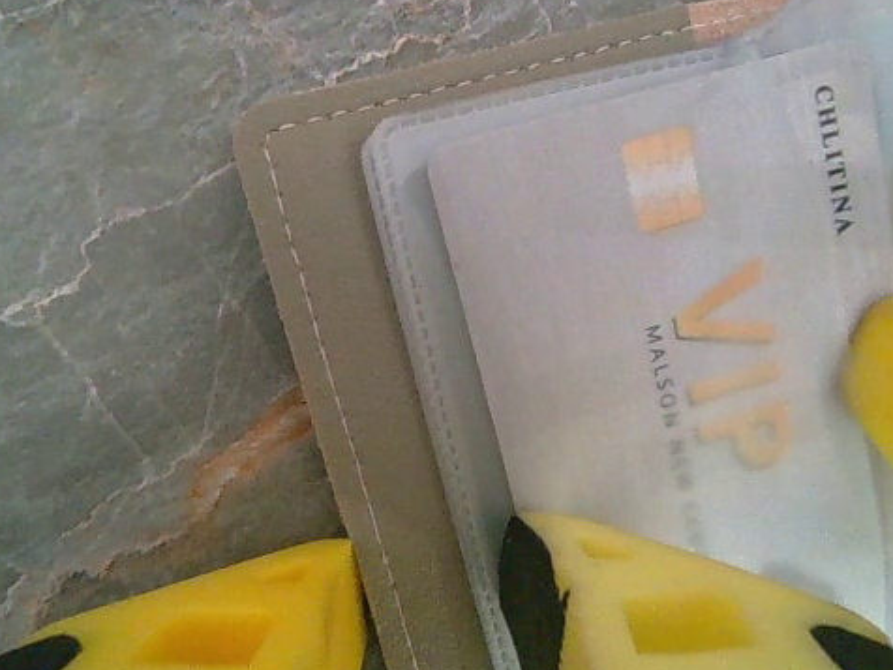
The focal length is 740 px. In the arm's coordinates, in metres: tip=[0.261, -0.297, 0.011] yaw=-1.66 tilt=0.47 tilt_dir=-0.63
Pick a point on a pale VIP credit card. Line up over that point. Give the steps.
Pale VIP credit card: pixel (670, 254)
Going straight down, the gripper lands at: (443, 549)
Gap right in the picture ≈ 0.027 m
Gap up in the picture ≈ 0.037 m
Picture right, in the arm's axes = (cos(yaw), sin(yaw)) = (cos(-1.66), sin(-1.66)) = (-0.089, -0.996)
Picture up, in the arm's axes = (-sin(yaw), cos(yaw)) = (0.996, -0.089)
Move = gap right × picture right + gap up × picture up = 0.027 × (-0.089, -0.996) + 0.037 × (0.996, -0.089) = (0.034, -0.030) m
New position = tip + move = (0.261, -0.297) + (0.034, -0.030) = (0.295, -0.327) m
Distance to move = √(0.034² + (-0.030)²) = 0.045 m
Lined up to begin with (within 0.02 m)? 0.045 ≥ 0.02, so no
